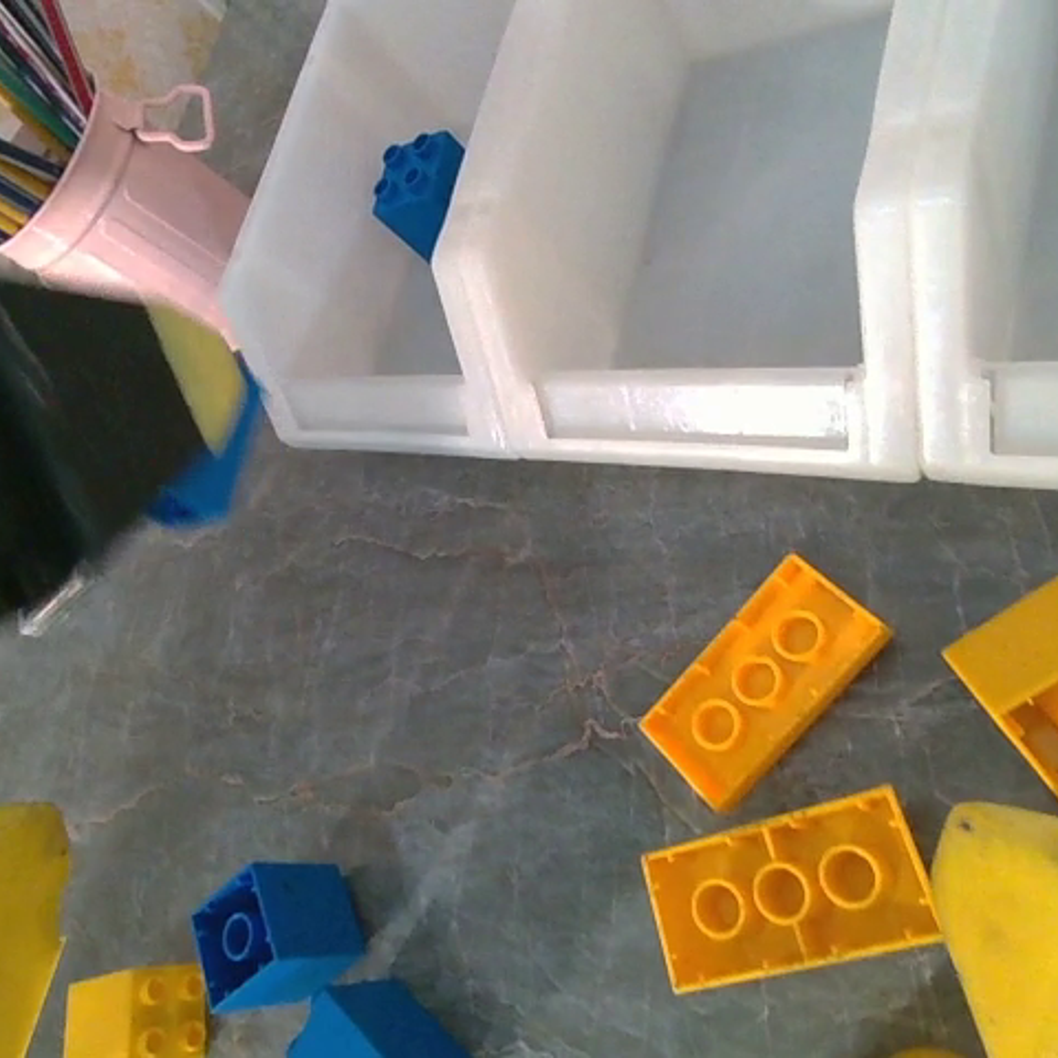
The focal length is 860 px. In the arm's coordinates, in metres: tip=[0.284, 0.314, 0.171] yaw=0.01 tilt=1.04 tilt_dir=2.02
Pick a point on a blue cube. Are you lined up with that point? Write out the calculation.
Blue cube: pixel (274, 937)
Where the gripper would land, going straight down: (854, 883)
Offset right in the image: about -0.162 m
Offset up in the image: about -0.011 m
Image right, in the arm's axes = (cos(yaw), sin(yaw)) = (cos(0.01), sin(0.01)) = (1.000, 0.010)
Image up, in the arm's axes = (-sin(yaw), cos(yaw)) = (-0.010, 1.000)
Move = offset right * image right + offset up * image up = -0.162 * (1.000, 0.010) + (-0.011) * (-0.010, 1.000) = (-0.162, -0.013) m
Goal = tip + move = (0.284, 0.314) + (-0.162, -0.013) = (0.122, 0.301) m
Distance to move = sqrt((-0.162)^2 + (-0.013)^2) = 0.163 m
Lined up (within 0.02 m)? 0.163 >= 0.02, so no
